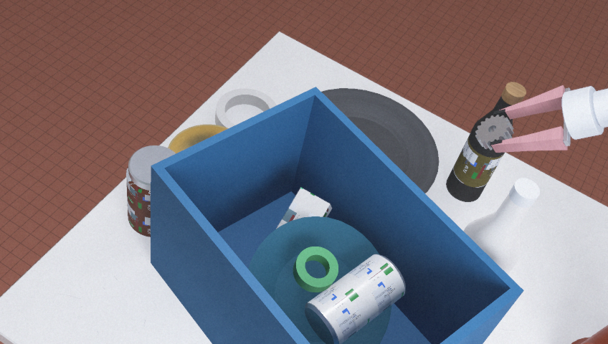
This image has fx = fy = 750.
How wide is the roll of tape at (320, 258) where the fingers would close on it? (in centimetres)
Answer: 5.4
